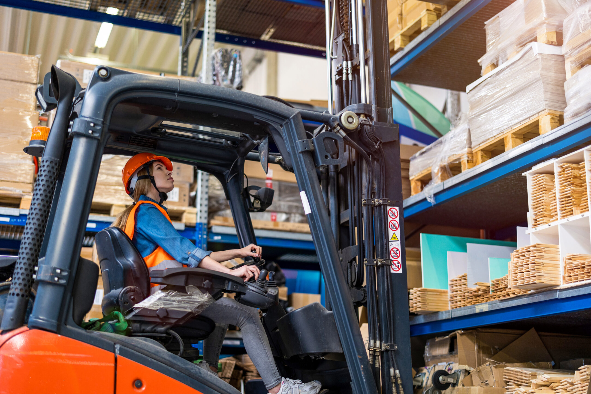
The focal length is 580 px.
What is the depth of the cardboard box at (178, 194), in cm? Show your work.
Edges: (177, 181), (177, 206)
Real size ≈ 27.8 cm
Size in the image = 206 - 181 = 25 px
Depth = focal length * real size / size in the image = 580 * 27.8 / 25 = 645.0 cm
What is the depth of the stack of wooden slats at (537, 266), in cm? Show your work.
Edges: (508, 268), (560, 267)
Real size ≈ 33.0 cm
Size in the image = sqrt((560 - 508)^2 + (268 - 267)^2) = 52 px
Depth = focal length * real size / size in the image = 580 * 33.0 / 52 = 368.1 cm
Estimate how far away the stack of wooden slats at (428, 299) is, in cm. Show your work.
Edges: (409, 300), (448, 300)
Real size ≈ 34.1 cm
Size in the image = 448 - 409 = 39 px
Depth = focal length * real size / size in the image = 580 * 34.1 / 39 = 507.1 cm
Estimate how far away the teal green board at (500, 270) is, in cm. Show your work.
Edges: (490, 257), (490, 282)
Real size ≈ 19.3 cm
Size in the image = 282 - 257 = 25 px
Depth = focal length * real size / size in the image = 580 * 19.3 / 25 = 447.8 cm
